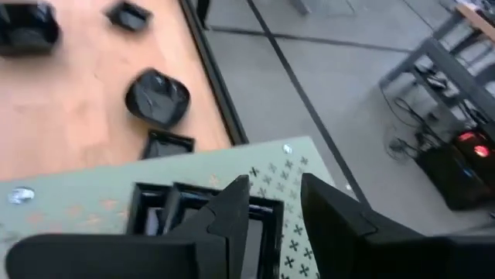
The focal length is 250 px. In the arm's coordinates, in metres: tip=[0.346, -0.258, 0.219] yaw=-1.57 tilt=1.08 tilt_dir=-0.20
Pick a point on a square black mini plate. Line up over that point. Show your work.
Square black mini plate: at (264, 240)
Going straight down, the gripper lands: below the picture
Gap right in the picture ≈ 0.012 m
Gap up in the picture ≈ -0.012 m (as if seen from straight overhead; perspective puts the point's pixel above the landing spot)
Picture right, in the arm's axes = (cos(yaw), sin(yaw)) = (cos(-1.57), sin(-1.57)) = (0.001, -1.000)
Picture up, in the arm's axes = (-sin(yaw), cos(yaw)) = (1.000, 0.001)
Move = gap right · picture right + gap up · picture up = 0.012 · (0.001, -1.000) + (-0.012) · (1.000, 0.001) = (-0.012, -0.012) m
New position = tip + move = (0.346, -0.258) + (-0.012, -0.012) = (0.334, -0.270) m
Distance to move = √((-0.012)² + (-0.012)²) = 0.017 m
Already lined up (within 0.02 m)? 0.017 < 0.02, so yes
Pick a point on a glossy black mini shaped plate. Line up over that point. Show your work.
Glossy black mini shaped plate: at (157, 96)
Going straight down, the gripper lands: below the picture
Gap right in the picture ≈ -0.083 m
Gap up in the picture ≈ 0.214 m
Picture right, in the arm's axes = (cos(yaw), sin(yaw)) = (cos(-1.57), sin(-1.57)) = (0.001, -1.000)
Picture up, in the arm's axes = (-sin(yaw), cos(yaw)) = (1.000, 0.001)
Move = gap right · picture right + gap up · picture up = -0.083 · (0.001, -1.000) + 0.214 · (1.000, 0.001) = (0.214, 0.083) m
New position = tip + move = (0.346, -0.258) + (0.214, 0.083) = (0.560, -0.175) m
Distance to move = √(0.214² + 0.083²) = 0.230 m
Already lined up (within 0.02 m)? 0.230 ≥ 0.02, so no
